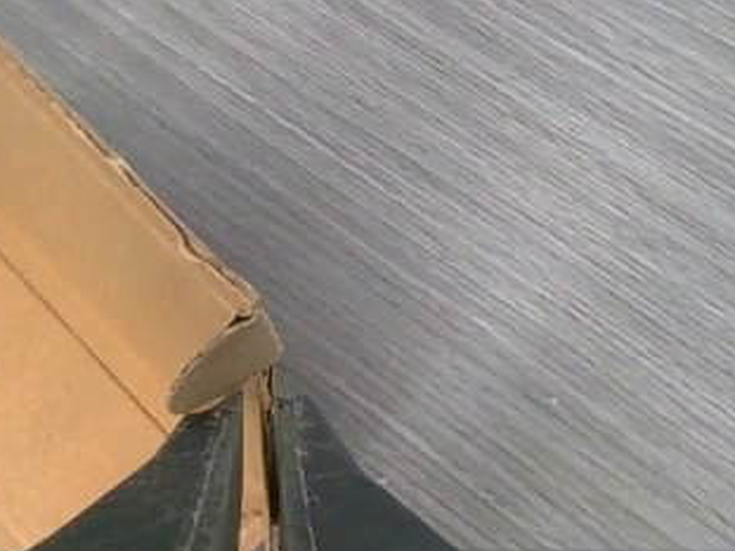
<question>distance camera the spot at column 670, row 24
Use millimetres.</question>
<answer>The spot at column 670, row 24 sits about 278 millimetres away.</answer>
<question>How far does the spot at column 225, row 157 sit from the spot at column 38, row 310? Use millimetres.</question>
<answer>I get 70 millimetres.</answer>
<question>depth from camera for the spot at column 428, row 358
Use millimetres.</question>
<answer>Estimated at 250 millimetres.</answer>
<question>Is the spot at column 225, row 157 less than 220 millimetres out from the lens?</question>
<answer>no</answer>
<question>What's the depth of the spot at column 332, row 131 in this frame? Use millimetres.</question>
<answer>I'd estimate 272 millimetres.</answer>
<question>Estimate the distance that separates the spot at column 558, row 310 and the spot at column 428, row 358. Use millimetres.</question>
<answer>They're about 37 millimetres apart.</answer>
